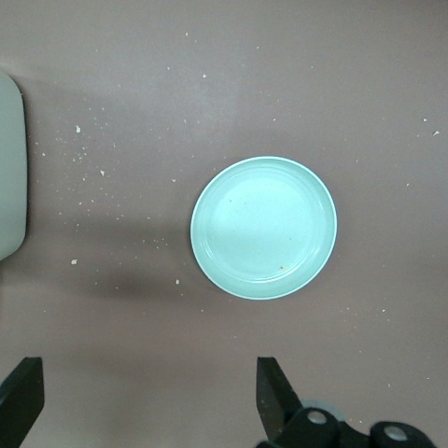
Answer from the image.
Input: Please work out how wide the mint-green plate at (265,217) is. (in mm)
Output: Roughly 201 mm.
Input: What's the camera's distance to the mint-green plate at (265,217) in mm?
Output: 507 mm, roughly.
